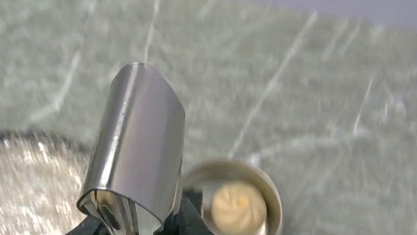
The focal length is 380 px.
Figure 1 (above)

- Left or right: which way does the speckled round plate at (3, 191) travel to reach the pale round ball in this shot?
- Right
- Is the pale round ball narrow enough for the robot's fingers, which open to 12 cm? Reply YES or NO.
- YES
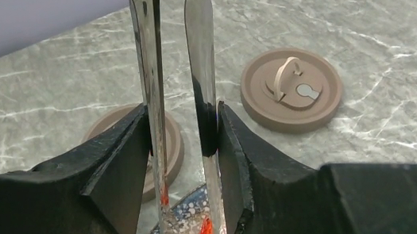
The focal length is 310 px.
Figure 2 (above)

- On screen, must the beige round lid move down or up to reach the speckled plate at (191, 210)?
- Down
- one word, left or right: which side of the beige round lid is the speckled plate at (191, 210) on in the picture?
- Left
